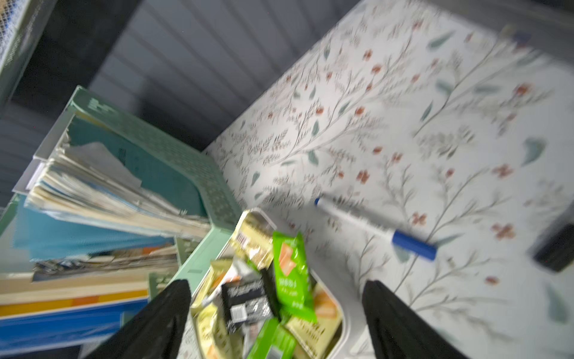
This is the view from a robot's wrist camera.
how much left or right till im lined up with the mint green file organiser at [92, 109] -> 11.2 inches to the left
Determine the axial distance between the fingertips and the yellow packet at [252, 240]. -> approx. 5.7 inches
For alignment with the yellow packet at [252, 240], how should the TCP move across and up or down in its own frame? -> 1.5 inches to the left / 4.2 inches down
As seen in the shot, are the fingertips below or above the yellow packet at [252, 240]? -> below
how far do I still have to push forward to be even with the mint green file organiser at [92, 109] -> approx. 9.8 inches
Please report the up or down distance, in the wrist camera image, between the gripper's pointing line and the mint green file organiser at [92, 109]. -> 1.4 inches up
